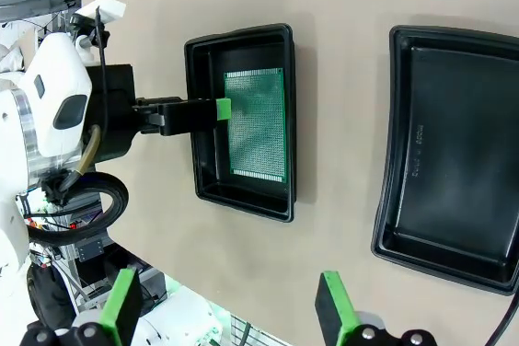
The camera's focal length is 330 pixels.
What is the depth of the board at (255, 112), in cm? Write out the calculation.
Actual size ~ 12.1 cm
Edges: (253, 69), (259, 179)
Apparent size = sqrt((259 - 253)**2 + (179 - 69)**2) = 110 px
Distance = focal length * actual size / apparent size = 330 * 12.1 / 110 = 36.3 cm
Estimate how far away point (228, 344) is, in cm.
73.3
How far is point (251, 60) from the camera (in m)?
0.332
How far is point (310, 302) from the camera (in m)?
0.368
